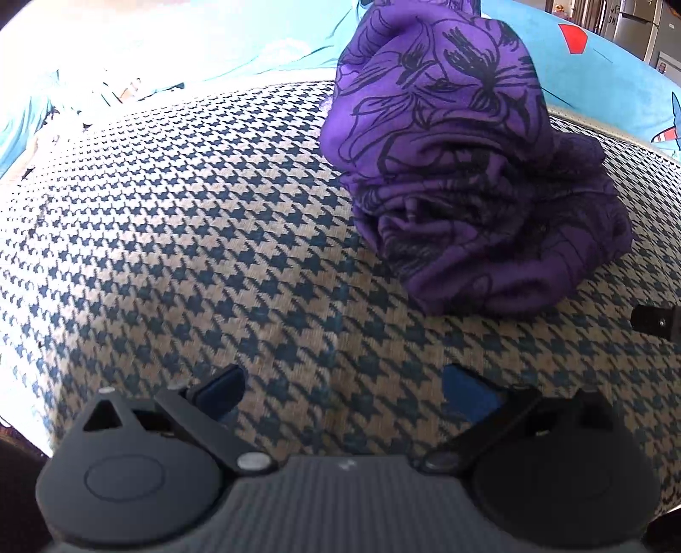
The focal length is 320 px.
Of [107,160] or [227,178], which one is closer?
[227,178]

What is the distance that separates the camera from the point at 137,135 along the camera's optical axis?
0.42 metres

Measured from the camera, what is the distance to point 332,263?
0.27 metres

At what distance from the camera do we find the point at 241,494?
0.158 feet

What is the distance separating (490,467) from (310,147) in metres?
0.38

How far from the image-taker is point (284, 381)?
8.48 inches

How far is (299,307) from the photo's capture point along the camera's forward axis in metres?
0.25

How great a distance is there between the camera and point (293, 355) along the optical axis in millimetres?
226

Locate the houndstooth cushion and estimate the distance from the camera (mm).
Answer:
(170, 238), 289 mm

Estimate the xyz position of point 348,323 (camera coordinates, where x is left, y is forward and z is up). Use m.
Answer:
(-0.001, 0.238, -0.022)

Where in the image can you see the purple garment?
[464, 170]

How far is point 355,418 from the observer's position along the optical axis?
0.661 ft

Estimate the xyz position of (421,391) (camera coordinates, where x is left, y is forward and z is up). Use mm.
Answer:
(-52, 209, -68)

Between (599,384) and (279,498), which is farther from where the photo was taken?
(599,384)

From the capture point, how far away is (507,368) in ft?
0.70

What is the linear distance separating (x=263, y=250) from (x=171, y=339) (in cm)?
11.3

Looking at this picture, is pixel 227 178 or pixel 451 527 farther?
pixel 227 178

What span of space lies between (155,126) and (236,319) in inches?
17.81

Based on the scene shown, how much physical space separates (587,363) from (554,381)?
4.5cm
